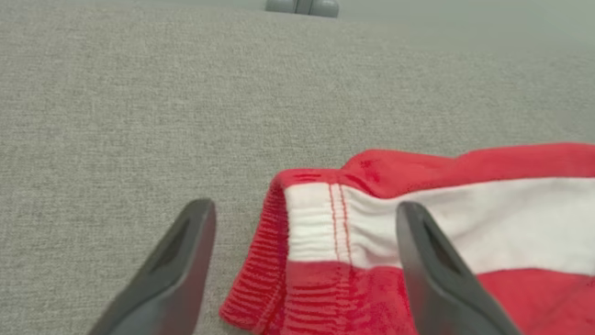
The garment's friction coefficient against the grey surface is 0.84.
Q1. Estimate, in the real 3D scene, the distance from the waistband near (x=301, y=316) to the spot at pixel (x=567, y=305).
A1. ~9.2 cm

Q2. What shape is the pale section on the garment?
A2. A long band or stripe

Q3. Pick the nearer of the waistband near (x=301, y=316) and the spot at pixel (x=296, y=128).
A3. the waistband near (x=301, y=316)

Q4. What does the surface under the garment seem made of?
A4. Grey woven fabric

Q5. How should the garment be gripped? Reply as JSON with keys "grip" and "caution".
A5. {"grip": "pinch a raised fold of the cloth between the fingers", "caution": "avoid catching the grey fabric underneath"}

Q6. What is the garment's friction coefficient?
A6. 0.84

